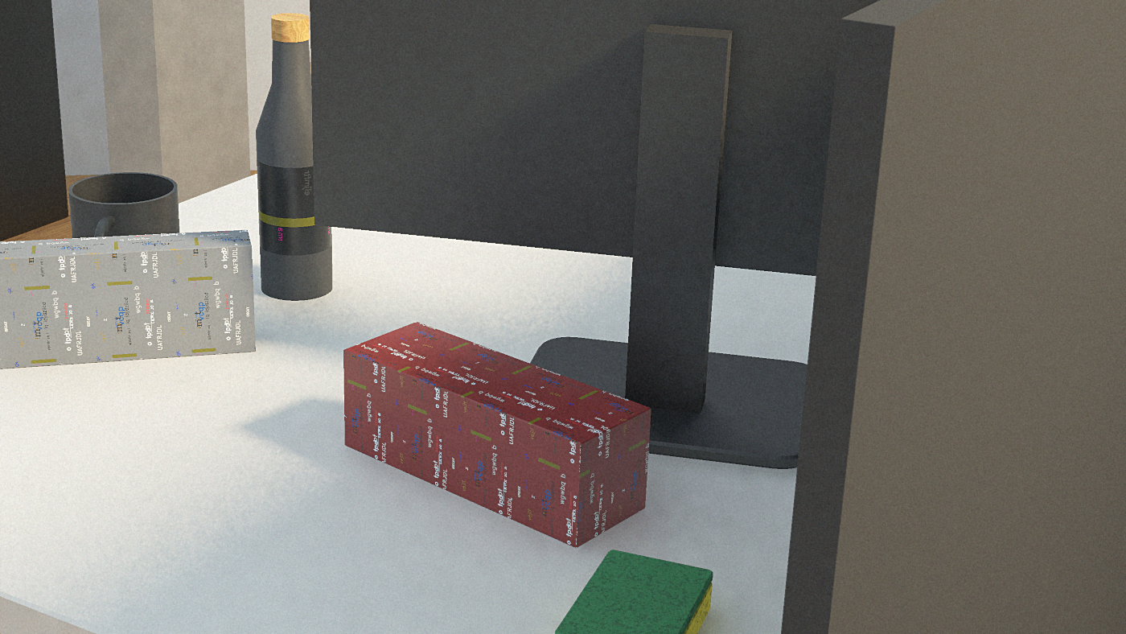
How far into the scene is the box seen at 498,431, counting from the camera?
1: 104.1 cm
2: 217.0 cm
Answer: 1
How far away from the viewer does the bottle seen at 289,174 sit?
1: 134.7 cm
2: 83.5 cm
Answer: 1
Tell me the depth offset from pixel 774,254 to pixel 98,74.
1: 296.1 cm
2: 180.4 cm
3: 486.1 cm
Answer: 1
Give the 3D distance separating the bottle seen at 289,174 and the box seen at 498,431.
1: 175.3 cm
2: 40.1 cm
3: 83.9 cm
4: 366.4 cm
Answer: 2
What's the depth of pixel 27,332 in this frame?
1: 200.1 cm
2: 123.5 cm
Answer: 2
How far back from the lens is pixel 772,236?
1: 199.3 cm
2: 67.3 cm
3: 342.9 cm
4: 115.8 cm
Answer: 4
